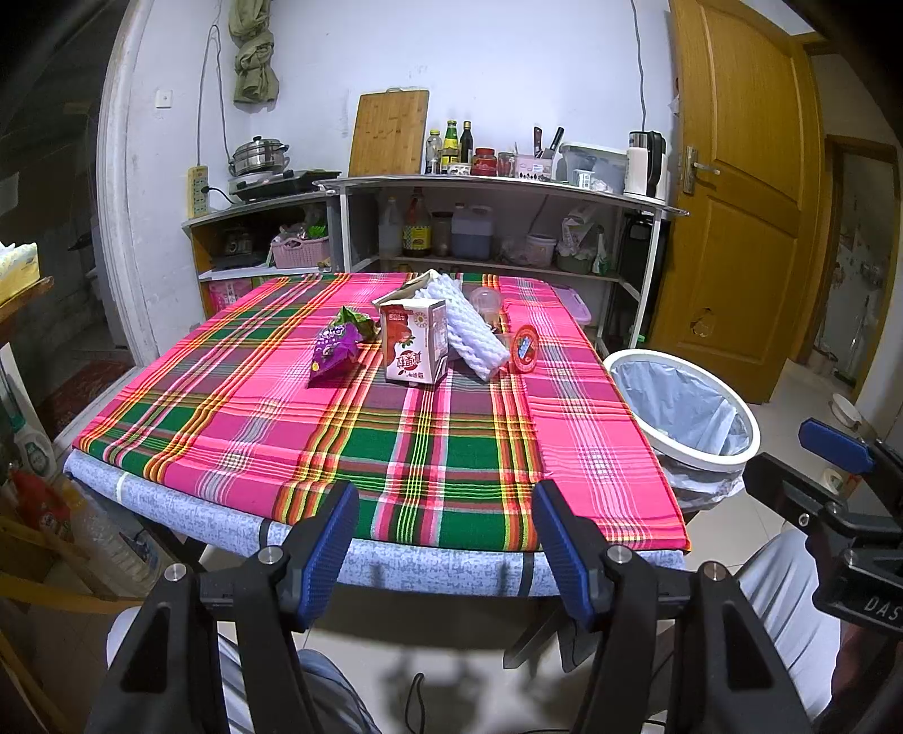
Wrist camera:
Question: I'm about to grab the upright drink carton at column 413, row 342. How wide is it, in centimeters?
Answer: Around 6.0 centimeters, I'd say.

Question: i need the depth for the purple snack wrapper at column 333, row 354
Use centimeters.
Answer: Roughly 30.4 centimeters from the viewpoint.

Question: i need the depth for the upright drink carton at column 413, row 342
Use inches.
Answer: It's roughly 11.9 inches from the lens.

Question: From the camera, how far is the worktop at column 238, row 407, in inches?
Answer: Depth: 11.2 inches.

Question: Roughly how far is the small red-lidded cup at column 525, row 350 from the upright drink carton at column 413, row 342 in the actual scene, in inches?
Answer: About 4.4 inches apart.

